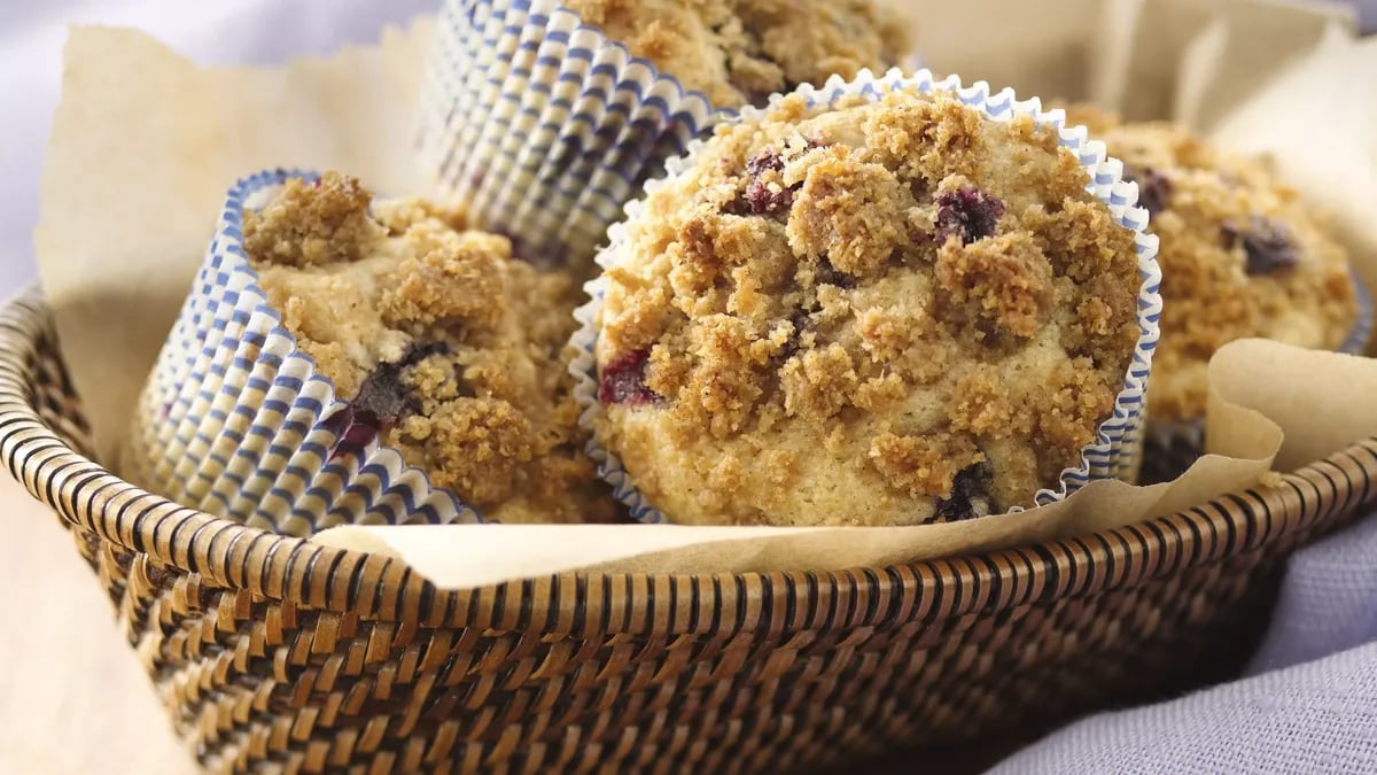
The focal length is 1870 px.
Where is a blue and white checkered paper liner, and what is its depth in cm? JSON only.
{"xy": [994, 107], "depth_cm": 23.3}
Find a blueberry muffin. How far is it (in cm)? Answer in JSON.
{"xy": [865, 319], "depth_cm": 21.7}
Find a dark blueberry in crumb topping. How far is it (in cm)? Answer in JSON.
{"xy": [379, 402], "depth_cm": 22.7}
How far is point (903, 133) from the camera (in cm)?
22.4
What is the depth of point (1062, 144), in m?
0.23
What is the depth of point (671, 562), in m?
0.21
